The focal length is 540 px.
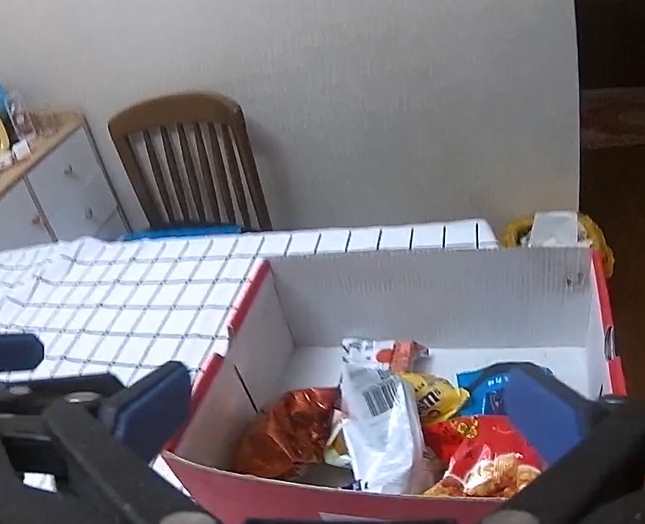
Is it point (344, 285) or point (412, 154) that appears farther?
point (412, 154)

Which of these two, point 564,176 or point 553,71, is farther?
point 564,176

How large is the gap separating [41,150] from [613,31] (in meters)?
2.61

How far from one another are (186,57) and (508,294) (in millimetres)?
1091

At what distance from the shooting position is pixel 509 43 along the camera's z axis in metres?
1.10

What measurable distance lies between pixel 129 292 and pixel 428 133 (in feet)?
2.80

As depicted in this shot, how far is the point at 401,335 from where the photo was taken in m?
0.48

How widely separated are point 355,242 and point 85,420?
571 mm

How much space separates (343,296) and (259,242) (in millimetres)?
250

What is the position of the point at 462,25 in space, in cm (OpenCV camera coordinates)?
(30.4, -52.0, 110.0)

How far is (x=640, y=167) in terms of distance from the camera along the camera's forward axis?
6.466 ft

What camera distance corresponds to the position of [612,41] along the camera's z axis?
2.37 meters

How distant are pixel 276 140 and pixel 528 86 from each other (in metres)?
0.63

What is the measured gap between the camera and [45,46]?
1272 mm

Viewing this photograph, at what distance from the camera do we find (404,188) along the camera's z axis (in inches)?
53.82

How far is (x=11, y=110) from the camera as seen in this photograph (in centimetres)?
126.9

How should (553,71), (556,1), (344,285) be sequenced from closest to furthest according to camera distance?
1. (344,285)
2. (556,1)
3. (553,71)

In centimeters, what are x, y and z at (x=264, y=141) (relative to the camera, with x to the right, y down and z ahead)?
(-14.8, -30.1, 135.4)

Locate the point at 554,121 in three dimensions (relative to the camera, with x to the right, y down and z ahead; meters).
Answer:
(0.549, -0.333, 1.191)

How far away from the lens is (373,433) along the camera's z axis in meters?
0.36

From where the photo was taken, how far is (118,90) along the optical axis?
1324mm

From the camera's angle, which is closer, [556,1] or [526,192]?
[556,1]

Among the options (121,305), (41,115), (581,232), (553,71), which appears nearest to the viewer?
(121,305)
